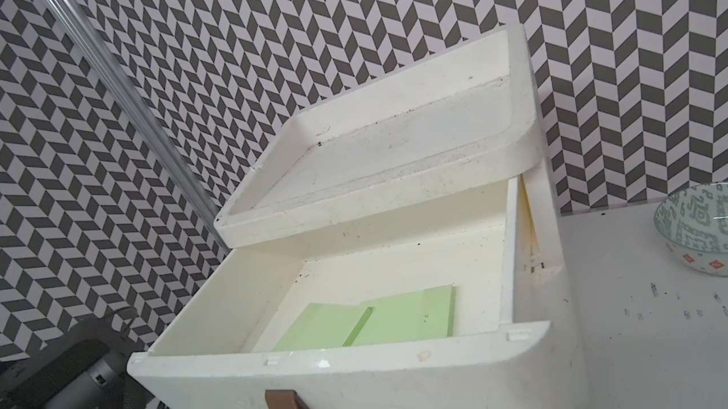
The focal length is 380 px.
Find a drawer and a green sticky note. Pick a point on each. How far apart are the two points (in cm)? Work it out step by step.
Drawer: pixel (472, 396), depth ≈ 15.9 cm
Green sticky note: pixel (415, 316), depth ≈ 26.5 cm
Difference across the image ≈ 1.7 cm
Depth difference = 26.5 - 15.9 = 10.6 cm
Total distance = √(difference across the image² + depth difference²) = √(1.7² + 10.6²) = 10.7 cm
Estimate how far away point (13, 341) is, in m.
0.585
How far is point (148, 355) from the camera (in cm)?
25.1
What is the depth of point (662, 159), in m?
0.518
